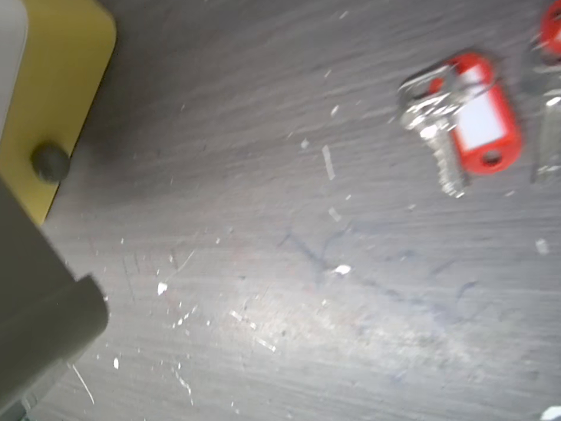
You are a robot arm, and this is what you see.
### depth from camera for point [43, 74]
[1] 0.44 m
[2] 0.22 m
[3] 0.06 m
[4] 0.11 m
2

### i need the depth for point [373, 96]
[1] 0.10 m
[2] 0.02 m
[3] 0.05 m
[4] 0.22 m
4

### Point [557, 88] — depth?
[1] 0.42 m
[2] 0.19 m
2

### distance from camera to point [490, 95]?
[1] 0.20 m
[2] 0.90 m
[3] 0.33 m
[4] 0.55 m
1

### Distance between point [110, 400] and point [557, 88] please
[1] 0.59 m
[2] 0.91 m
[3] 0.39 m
3

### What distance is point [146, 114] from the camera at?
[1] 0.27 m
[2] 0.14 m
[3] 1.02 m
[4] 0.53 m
1

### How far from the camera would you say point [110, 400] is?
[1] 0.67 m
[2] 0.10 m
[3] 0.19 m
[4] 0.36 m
4

